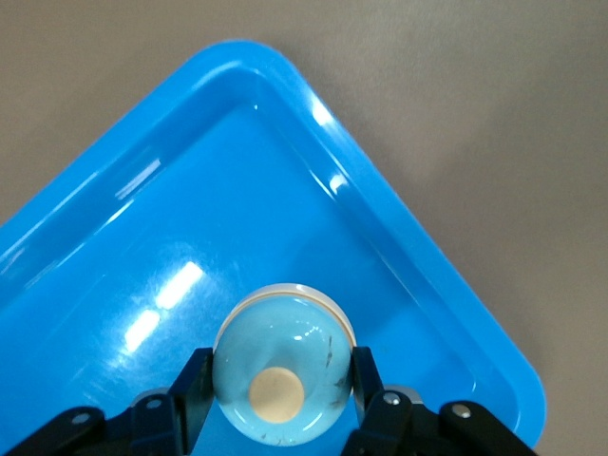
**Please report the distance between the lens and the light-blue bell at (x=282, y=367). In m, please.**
0.13 m

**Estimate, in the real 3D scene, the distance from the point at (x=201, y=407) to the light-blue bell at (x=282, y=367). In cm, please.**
4 cm

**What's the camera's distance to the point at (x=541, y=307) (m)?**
0.21 m

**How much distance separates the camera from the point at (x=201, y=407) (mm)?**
136 mm

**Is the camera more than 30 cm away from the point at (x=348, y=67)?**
no

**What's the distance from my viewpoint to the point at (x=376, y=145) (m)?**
0.21 m

